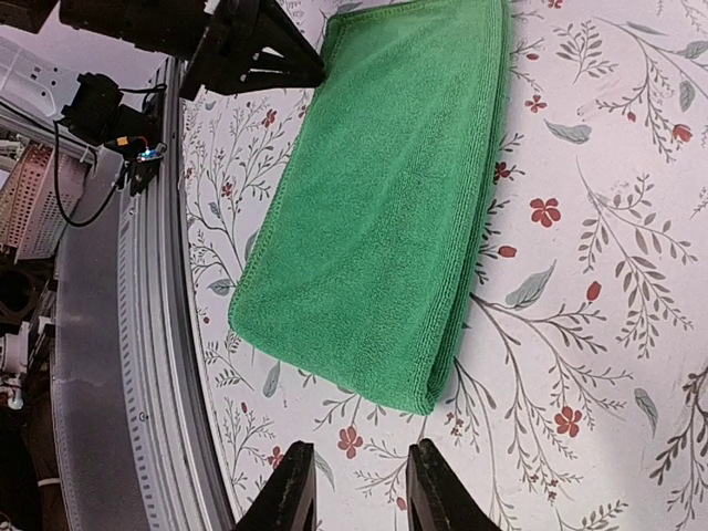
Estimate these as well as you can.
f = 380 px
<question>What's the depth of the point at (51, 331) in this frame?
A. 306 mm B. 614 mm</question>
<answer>B</answer>
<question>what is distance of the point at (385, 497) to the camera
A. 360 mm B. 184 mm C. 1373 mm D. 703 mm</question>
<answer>B</answer>
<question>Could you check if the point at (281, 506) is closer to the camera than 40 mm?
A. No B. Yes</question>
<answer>A</answer>
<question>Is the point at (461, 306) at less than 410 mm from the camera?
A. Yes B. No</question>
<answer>A</answer>
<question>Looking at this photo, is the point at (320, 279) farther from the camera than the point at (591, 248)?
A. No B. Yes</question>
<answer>B</answer>
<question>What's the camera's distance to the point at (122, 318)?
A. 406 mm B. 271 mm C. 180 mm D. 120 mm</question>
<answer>A</answer>
